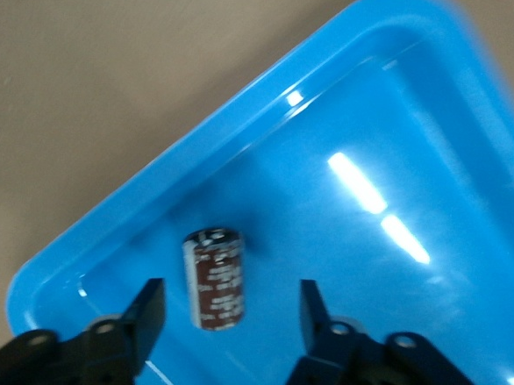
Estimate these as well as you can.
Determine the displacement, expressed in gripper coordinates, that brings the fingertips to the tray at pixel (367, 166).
Right by 7.3 centimeters / up by 6.7 centimeters / forward by 2.6 centimeters.
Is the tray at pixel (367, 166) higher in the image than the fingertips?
Yes.
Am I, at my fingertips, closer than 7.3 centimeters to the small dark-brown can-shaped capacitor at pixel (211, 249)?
Yes.
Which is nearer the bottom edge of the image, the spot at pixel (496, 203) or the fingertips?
The fingertips.
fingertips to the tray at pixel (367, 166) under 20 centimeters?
Yes.
